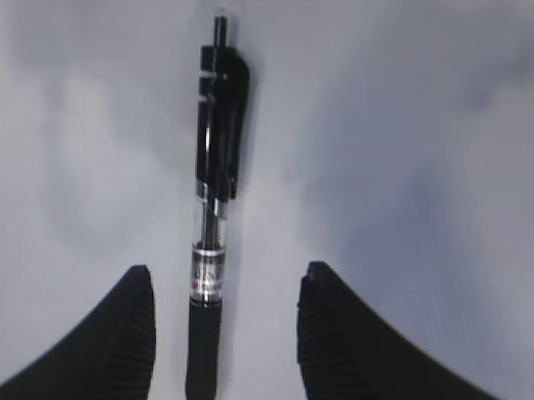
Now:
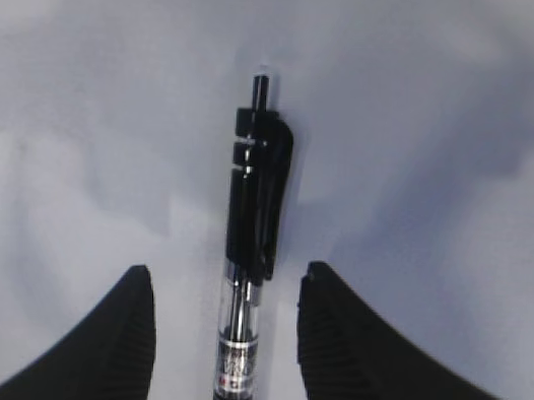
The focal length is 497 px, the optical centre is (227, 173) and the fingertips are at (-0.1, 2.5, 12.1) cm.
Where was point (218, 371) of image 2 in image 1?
[192, 277]
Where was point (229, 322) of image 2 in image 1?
[201, 235]
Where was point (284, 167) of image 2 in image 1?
[243, 97]
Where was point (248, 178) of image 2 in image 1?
[212, 107]
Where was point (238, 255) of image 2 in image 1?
[206, 176]
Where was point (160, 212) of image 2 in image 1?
[140, 138]
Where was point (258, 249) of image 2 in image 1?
[223, 170]
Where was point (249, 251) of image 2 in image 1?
[215, 171]
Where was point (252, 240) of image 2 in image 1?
[217, 161]
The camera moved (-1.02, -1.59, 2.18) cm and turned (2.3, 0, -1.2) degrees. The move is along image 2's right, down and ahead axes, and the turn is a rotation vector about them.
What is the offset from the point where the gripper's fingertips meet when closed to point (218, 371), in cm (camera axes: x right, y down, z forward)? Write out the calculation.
Match in image 1: (192, 277)
Lens distortion: small
With the camera's turn undone = (192, 277) rotated by (-2.3, 0, 1.2) degrees = (189, 297)
Disparity in y = 297 - 371 = -74 px
Pixels from centre = 297 - 173 = 124 px
Depth = (focal length · move down - pixels from centre · move ahead) / disparity = (497 · (-1.59) - 124 · 2.18) / (-74) = (-790.23 - 270.32) / (-74) = -1060.55 / (-74) = 14.3 cm
Right of the camera = (x - centre x) · depth / focal length = (218 - 227) · 14.3 / 497 = -0.3 cm
Down from the camera = (y - centre y) · depth / focal length = (371 - 173) · 14.3 / 497 = 5.7 cm
Offset = (right, down, depth) - fingertips = (-0.3, 5.7, 14.3) - (-0.1, 2.5, 12.1) = (-0.2, 3.2, 2.2) cm
Between the fingers? no
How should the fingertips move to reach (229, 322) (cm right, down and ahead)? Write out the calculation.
Match in image 1: (201, 235)
Lens distortion: small
With the camera's turn undone = (201, 235) rotated by (-2.3, 0, 1.2) degrees = (199, 255)
Disparity in y = 255 - 322 = -67 px
Pixels from centre = 255 - 173 = 82 px
Depth = (focal length · move down - pixels from centre · move ahead) / disparity = (497 · (-1.59) - 82 · 2.18) / (-67) = (-790.23 - 178.76) / (-67) = -968.99 / (-67) = 14.5 cm
Right of the camera = (x - centre x) · depth / focal length = (229 - 227) · 14.5 / 497 = 0.1 cm
Down from the camera = (y - centre y) · depth / focal length = (322 - 173) · 14.5 / 497 = 4.3 cm
Offset = (right, down, depth) - fingertips = (0.1, 4.3, 14.5) - (-0.1, 2.5, 12.1) = (0.2, 1.8, 2.4) cm
Between the fingers? no
